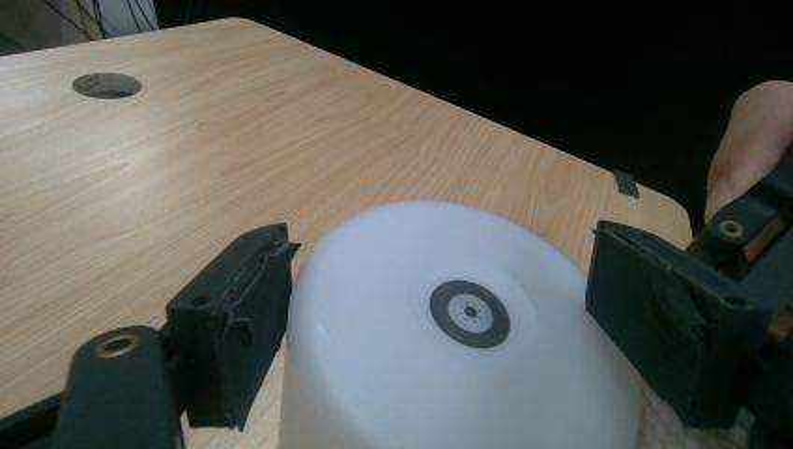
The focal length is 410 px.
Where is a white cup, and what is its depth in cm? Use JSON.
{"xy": [459, 337], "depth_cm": 8.0}
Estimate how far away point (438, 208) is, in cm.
11.1
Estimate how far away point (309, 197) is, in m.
0.298
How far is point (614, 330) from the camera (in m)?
0.082
